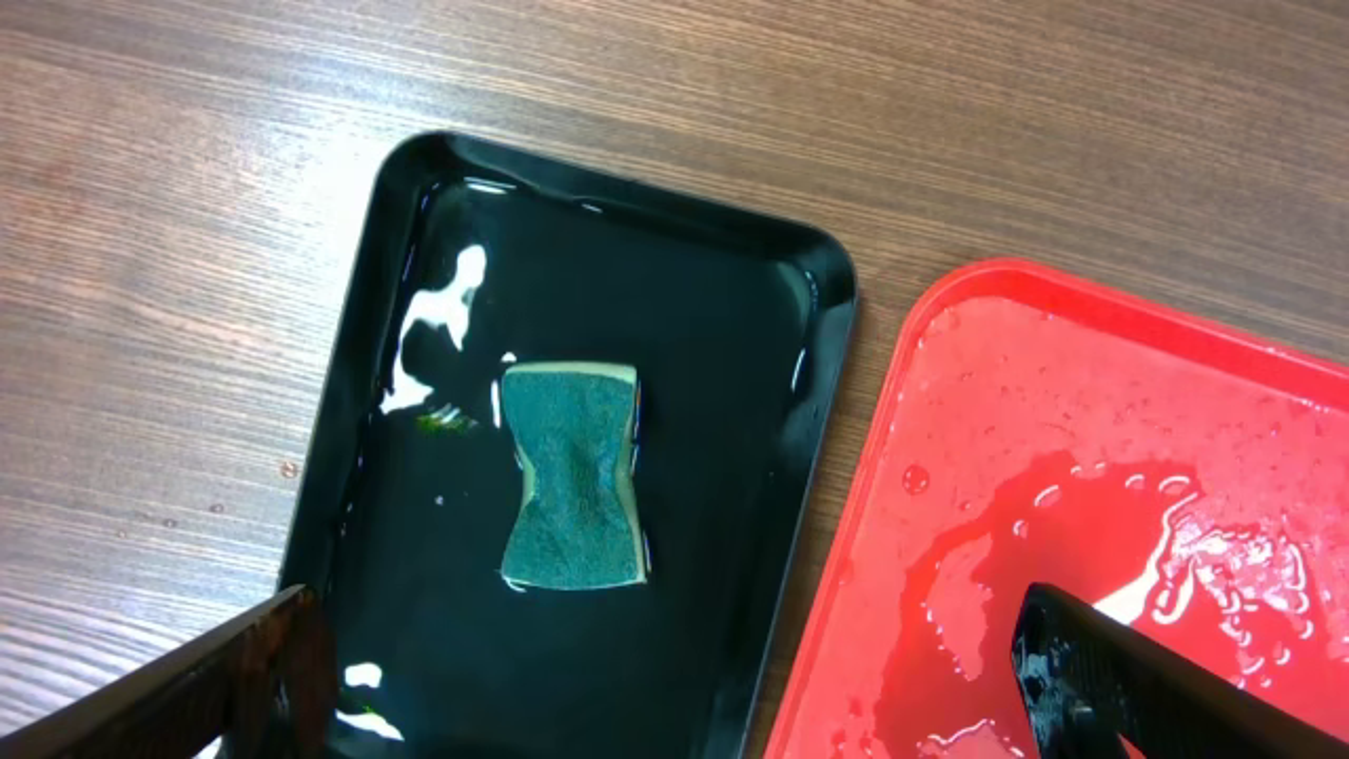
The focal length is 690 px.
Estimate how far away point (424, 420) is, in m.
0.294
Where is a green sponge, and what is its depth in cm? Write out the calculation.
Location: (570, 399)
Opposite edges: (574, 363), (574, 589)
Apparent size = 589 - 363 = 226 px
Real size ≈ 8.9 cm
Distance = focal length · real size / apparent size = 690 · 8.9 / 226 = 27.2 cm
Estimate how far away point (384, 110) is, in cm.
29.4
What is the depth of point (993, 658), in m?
0.306
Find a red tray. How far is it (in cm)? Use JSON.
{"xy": [1107, 452], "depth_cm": 30.6}
